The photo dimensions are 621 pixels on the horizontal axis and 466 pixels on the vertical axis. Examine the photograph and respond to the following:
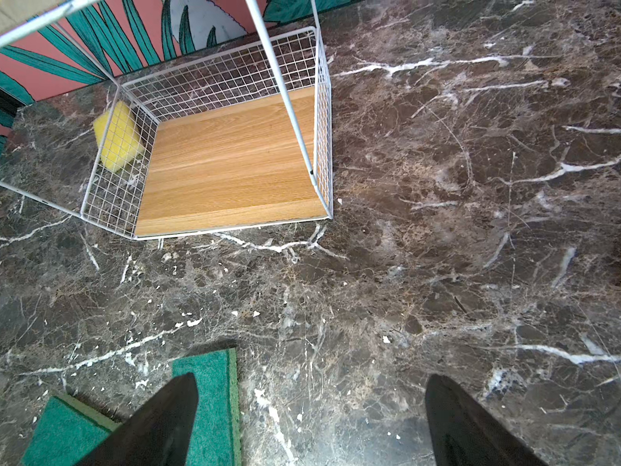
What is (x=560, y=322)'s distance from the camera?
23.7 cm

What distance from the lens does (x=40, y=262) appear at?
436 millimetres

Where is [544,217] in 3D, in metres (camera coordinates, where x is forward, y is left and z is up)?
(0.267, -0.237, 0.015)

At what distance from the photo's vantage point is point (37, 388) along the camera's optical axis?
36.0cm

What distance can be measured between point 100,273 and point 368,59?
50.1cm

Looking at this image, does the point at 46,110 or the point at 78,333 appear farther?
the point at 46,110

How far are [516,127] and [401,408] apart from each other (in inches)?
12.27

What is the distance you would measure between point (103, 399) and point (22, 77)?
27.41 inches

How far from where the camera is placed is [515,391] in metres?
0.230

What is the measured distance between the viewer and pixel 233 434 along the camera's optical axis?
0.262 m

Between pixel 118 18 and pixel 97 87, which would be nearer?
pixel 118 18

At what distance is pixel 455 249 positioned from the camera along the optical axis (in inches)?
10.99

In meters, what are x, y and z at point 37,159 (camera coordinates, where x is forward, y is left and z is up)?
(0.531, 0.557, 0.140)

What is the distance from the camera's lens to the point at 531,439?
21.7cm

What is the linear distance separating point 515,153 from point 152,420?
375 millimetres

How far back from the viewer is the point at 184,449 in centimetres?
8.5

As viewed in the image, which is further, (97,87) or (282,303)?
(97,87)

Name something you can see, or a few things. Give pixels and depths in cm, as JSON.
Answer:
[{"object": "yellow sponge", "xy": [117, 138], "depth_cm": 44.9}]
